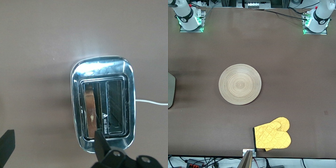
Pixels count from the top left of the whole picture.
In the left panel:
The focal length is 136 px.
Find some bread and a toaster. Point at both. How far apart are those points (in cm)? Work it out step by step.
Bread: pixel (91, 112), depth ≈ 31.7 cm
Toaster: pixel (102, 68), depth ≈ 31.9 cm
Gap in the image plane ≈ 10.6 cm
Depth gap = 31.9 - 31.7 = 0.2 cm
Distance = √(gap in the image plane² + depth gap²) = √(10.6² + 0.2²) = 10.6 cm
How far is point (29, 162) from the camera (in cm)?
57.4
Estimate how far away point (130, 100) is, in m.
0.33
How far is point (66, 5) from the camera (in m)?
0.47
